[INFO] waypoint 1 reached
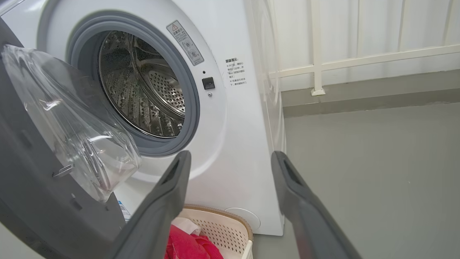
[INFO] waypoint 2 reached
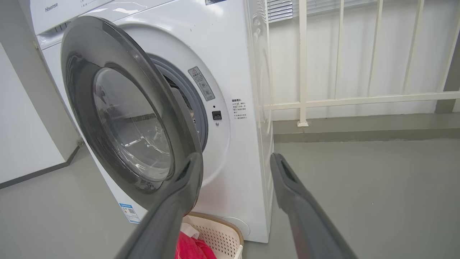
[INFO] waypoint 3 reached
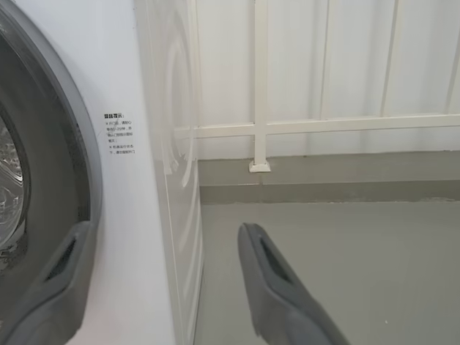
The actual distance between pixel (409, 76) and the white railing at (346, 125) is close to 9.5 inches.
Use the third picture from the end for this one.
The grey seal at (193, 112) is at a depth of 16.6 inches.
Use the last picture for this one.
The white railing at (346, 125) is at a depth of 51.6 inches.
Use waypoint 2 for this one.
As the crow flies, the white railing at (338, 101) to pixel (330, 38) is 15.2 inches.
